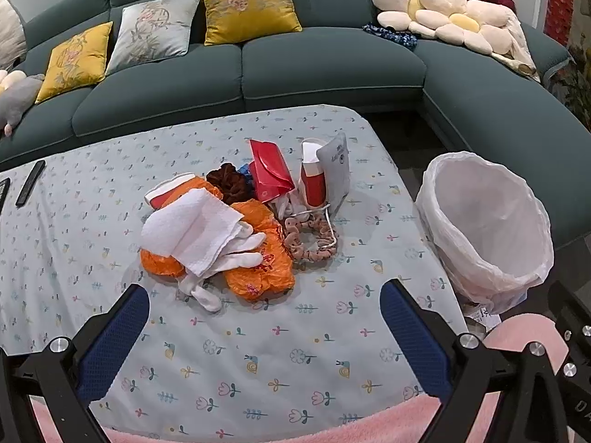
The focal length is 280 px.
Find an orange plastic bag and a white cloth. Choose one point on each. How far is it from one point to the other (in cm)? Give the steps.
Orange plastic bag: pixel (272, 276), depth ≈ 30.6 cm
White cloth: pixel (191, 230), depth ≈ 32.6 cm
Offset across the image ≈ 10.7 cm
Depth offset = 32.6 − 30.6 = 2.0 cm
Distance = √(offset across the image² + depth offset²) = √(10.7² + 2.0²) = 10.9 cm
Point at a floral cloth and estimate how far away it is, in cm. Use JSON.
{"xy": [308, 359], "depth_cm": 26.0}
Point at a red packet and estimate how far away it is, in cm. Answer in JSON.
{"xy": [272, 181], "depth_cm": 35.5}
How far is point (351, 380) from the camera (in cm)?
23.7
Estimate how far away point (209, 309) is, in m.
0.30
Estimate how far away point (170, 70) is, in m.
0.95
